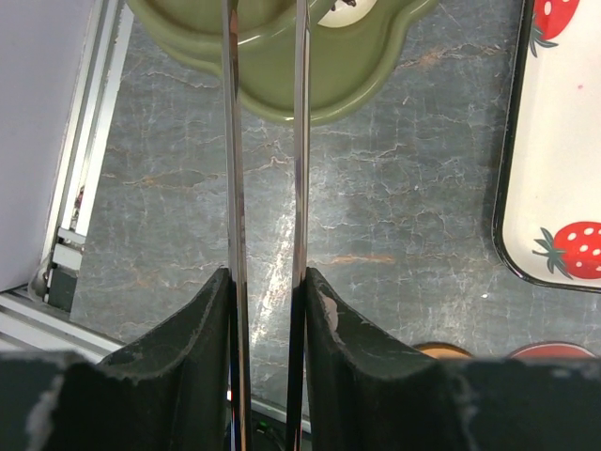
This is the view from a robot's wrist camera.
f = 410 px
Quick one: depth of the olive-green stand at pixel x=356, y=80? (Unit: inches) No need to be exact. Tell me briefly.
Roughly 13 inches from the viewpoint.
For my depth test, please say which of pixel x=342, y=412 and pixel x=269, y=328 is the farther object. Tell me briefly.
That's pixel x=269, y=328.
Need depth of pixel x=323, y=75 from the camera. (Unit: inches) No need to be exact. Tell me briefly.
That's 13 inches.
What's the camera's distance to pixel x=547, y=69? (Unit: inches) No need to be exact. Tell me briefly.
I'd estimate 13 inches.
